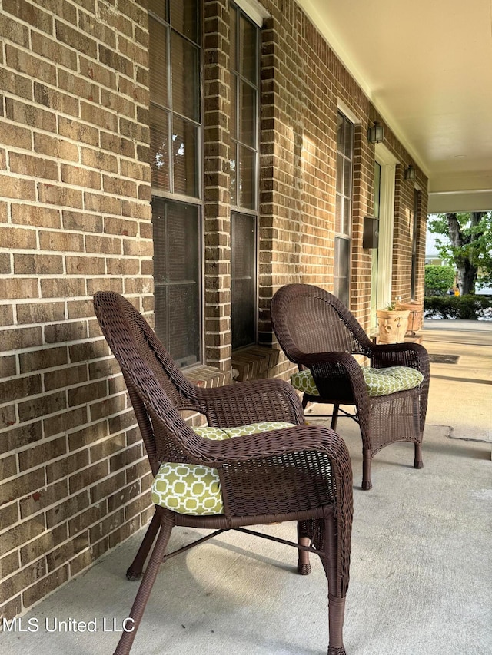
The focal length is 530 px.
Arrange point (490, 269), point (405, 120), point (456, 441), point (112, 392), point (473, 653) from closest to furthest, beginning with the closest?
point (473, 653), point (112, 392), point (456, 441), point (405, 120), point (490, 269)

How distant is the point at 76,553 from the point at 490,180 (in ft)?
35.4

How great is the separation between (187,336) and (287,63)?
199 centimetres

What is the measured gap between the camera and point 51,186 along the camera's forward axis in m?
1.61

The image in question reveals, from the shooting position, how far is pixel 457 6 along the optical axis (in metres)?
3.64

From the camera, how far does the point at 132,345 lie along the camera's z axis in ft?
4.66

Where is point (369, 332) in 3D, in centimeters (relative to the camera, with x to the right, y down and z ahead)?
(146, 6, 622)

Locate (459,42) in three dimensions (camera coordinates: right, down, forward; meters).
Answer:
(1.73, -2.31, 4.27)

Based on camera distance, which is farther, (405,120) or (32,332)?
(405,120)

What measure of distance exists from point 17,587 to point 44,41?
5.30 ft

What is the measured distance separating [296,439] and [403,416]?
1.57 metres

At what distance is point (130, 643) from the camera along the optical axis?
1.36 m

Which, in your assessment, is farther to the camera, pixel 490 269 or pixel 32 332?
pixel 490 269

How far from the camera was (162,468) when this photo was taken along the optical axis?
151cm

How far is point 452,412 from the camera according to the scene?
3883 mm

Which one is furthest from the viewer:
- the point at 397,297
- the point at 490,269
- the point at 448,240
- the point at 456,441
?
the point at 448,240

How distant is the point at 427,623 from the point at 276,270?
7.32ft

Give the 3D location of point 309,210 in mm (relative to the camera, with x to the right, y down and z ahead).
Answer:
(473, -878, 3926)

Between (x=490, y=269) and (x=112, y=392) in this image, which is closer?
(x=112, y=392)

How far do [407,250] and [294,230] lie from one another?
17.7ft

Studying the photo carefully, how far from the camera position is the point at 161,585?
1748mm

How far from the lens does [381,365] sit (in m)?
3.12

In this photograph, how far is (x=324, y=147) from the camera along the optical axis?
4.19 meters
